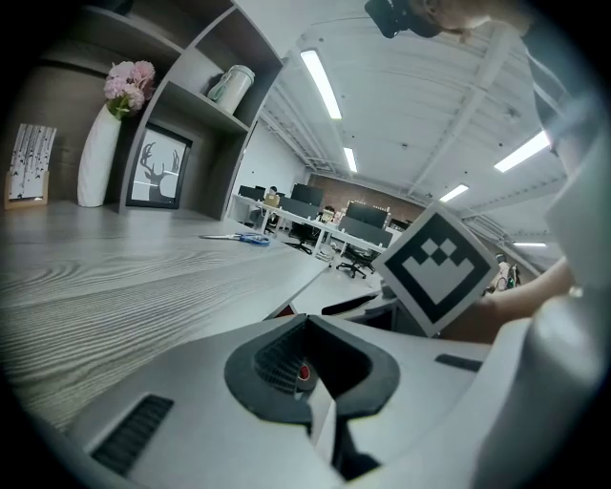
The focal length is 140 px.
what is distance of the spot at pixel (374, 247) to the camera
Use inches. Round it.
77 inches
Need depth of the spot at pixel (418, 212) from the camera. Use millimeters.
3868 millimeters
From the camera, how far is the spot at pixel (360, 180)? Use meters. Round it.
4.38 meters
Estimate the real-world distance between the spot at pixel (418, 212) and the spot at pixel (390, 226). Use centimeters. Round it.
310 centimeters
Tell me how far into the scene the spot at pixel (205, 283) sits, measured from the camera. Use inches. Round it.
5 inches
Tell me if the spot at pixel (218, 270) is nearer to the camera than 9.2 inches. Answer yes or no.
Yes
